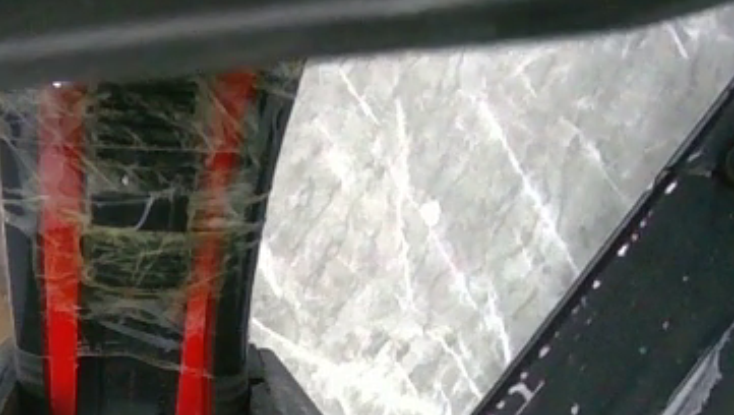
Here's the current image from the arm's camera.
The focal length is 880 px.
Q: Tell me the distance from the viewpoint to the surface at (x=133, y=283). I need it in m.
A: 0.099 meters
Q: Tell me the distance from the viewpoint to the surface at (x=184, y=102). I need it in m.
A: 0.090 meters
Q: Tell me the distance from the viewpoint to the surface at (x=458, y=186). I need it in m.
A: 0.433 meters
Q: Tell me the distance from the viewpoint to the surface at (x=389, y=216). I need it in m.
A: 0.424 meters
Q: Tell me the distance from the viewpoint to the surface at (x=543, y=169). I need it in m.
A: 0.443 meters
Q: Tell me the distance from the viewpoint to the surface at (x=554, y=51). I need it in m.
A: 0.451 meters
